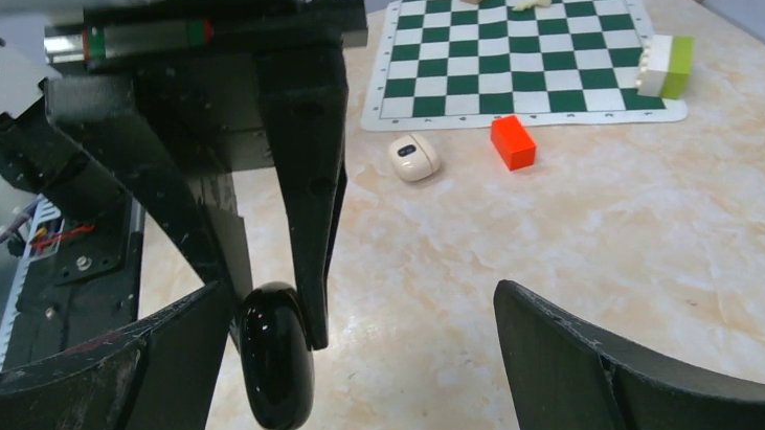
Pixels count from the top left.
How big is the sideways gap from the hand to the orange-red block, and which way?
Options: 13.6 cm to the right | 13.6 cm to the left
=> 13.6 cm to the right
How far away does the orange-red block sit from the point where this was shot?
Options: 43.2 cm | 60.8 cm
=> 43.2 cm
